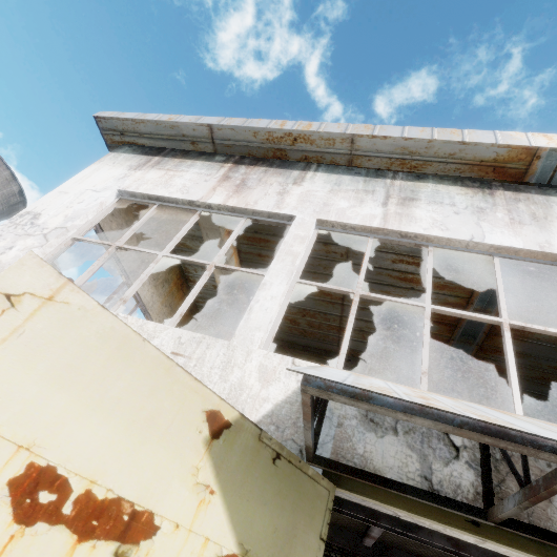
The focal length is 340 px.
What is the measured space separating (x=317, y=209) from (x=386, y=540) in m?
4.84

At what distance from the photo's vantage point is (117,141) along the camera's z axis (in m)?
8.41

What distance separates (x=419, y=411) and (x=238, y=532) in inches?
53.2

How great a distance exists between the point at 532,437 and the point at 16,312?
8.41 feet

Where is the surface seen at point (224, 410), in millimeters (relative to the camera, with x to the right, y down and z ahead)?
(-352, 866, 2257)

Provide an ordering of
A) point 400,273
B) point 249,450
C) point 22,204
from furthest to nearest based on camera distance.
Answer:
point 22,204
point 400,273
point 249,450

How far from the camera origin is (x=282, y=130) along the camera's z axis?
6.84m

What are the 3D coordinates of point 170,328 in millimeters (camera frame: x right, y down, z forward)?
(-1326, 611, 4255)

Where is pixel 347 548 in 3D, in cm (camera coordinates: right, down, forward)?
(96, 372, 469)

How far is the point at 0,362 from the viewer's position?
151cm

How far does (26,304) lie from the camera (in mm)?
1631

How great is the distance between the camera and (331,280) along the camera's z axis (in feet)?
31.0

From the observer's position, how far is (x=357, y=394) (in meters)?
1.90

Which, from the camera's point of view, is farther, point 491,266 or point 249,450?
point 491,266

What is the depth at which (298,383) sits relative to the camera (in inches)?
142

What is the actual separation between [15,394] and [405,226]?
16.8 feet

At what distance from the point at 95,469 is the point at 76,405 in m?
0.32

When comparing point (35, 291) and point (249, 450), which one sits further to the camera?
point (249, 450)

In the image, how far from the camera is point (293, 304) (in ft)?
35.3

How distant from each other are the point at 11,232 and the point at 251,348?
5.02m

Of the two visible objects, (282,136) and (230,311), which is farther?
(230,311)

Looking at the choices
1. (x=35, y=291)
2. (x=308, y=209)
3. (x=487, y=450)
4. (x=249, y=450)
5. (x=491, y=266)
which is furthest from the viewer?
(x=491, y=266)

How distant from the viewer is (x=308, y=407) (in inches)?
85.5
